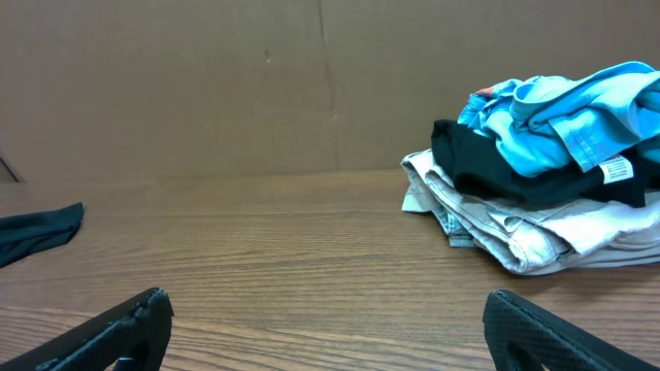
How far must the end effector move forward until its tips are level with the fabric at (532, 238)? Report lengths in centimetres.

19.0 centimetres.

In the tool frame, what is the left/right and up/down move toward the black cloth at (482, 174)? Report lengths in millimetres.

Right: 151 millimetres; down: 57 millimetres.

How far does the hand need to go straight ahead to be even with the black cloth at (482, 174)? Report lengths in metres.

0.232 metres.

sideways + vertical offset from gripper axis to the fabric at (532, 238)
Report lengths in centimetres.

Right: 19.0 centimetres; down: 10.3 centimetres.

